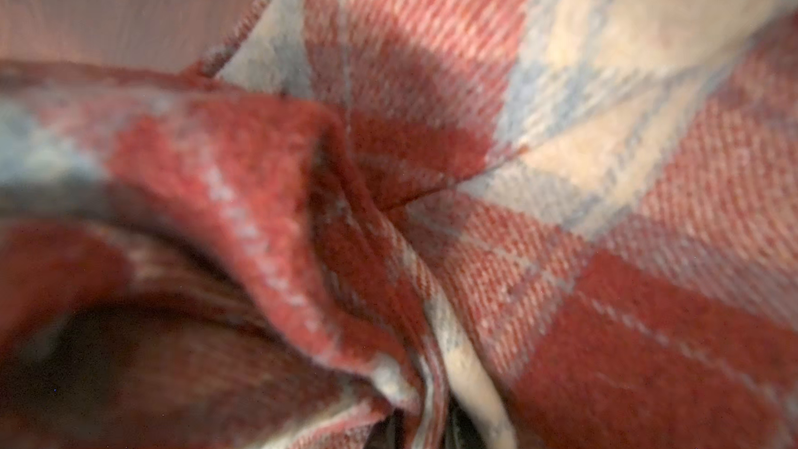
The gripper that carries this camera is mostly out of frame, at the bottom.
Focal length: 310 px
<question>Please say distance from gripper finger tip until the cloth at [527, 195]. Round it.</question>
<answer>7 centimetres</answer>
